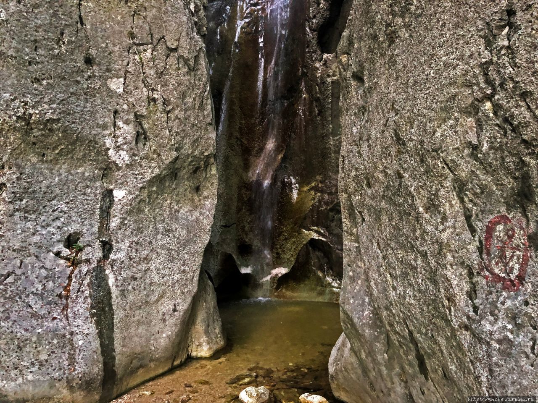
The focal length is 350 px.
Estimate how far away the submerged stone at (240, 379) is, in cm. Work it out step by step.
Edge pixels: (226, 383), (257, 375)
True size ~ 31.6 cm
Size in the image = sqrt((257 - 226)**2 + (383 - 375)**2) = 32 px
Depth = focal length * true size / size in the image = 350 * 31.6 / 32 = 345.6 cm
